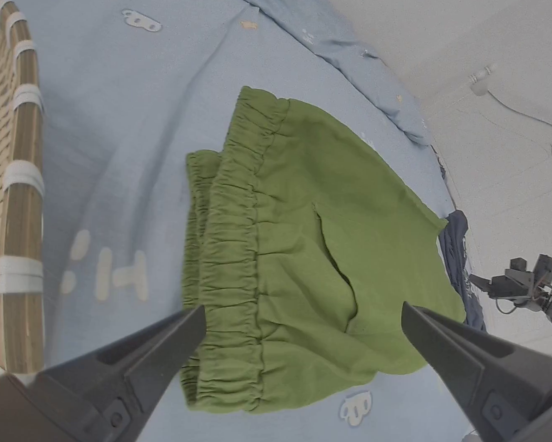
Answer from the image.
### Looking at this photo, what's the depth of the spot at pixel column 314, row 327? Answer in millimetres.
123

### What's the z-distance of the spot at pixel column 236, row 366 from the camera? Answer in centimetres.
9.5

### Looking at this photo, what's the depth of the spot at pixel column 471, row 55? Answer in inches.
31.3

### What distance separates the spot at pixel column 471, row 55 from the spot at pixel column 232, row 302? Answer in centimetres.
180.0

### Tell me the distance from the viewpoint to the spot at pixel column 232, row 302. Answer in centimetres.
10.7

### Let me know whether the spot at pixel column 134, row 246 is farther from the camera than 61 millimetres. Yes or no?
yes

